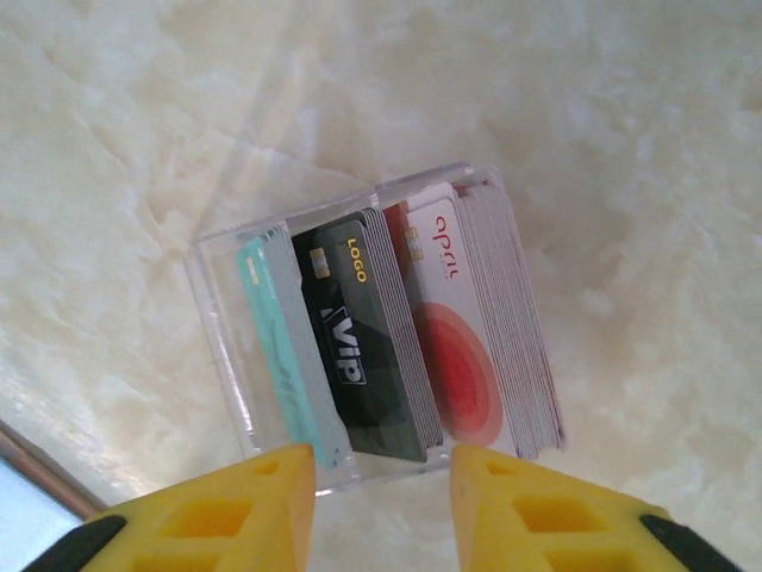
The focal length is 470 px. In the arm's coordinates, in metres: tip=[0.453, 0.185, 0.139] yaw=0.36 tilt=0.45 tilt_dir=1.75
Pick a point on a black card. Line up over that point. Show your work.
Black card: pixel (357, 358)
Spot straight below the gripper: (363, 387)
Gap right in the image: about -0.002 m
Gap up in the image: about 0.011 m
Image right, in the arm's axes = (cos(yaw), sin(yaw)) = (cos(0.36), sin(0.36)) = (0.936, 0.352)
Image up, in the arm's axes = (-sin(yaw), cos(yaw)) = (-0.352, 0.936)
Move = gap right * image right + gap up * image up = -0.002 * (0.936, 0.352) + 0.011 * (-0.352, 0.936) = (-0.006, 0.010) m
Goal = tip + move = (0.453, 0.185) + (-0.006, 0.010) = (0.447, 0.195) m
Length of the move = sqrt((-0.006)^2 + 0.010^2) = 0.012 m
Lined up before the move (within 0.02 m)? 0.012 < 0.02, so yes
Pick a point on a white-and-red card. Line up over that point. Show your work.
White-and-red card: pixel (458, 346)
Spot straight below the gripper: (363, 387)
Gap right in the image: about 0.030 m
Gap up in the image: about 0.017 m
Image right, in the arm's axes = (cos(yaw), sin(yaw)) = (cos(0.36), sin(0.36)) = (0.936, 0.352)
Image up, in the arm's axes = (-sin(yaw), cos(yaw)) = (-0.352, 0.936)
Move = gap right * image right + gap up * image up = 0.030 * (0.936, 0.352) + 0.017 * (-0.352, 0.936) = (0.022, 0.026) m
Goal = tip + move = (0.453, 0.185) + (0.022, 0.026) = (0.475, 0.211) m
Length of the move = sqrt(0.022^2 + 0.026^2) = 0.034 m
Lined up before the move (within 0.02 m)? 0.034 >= 0.02, so no
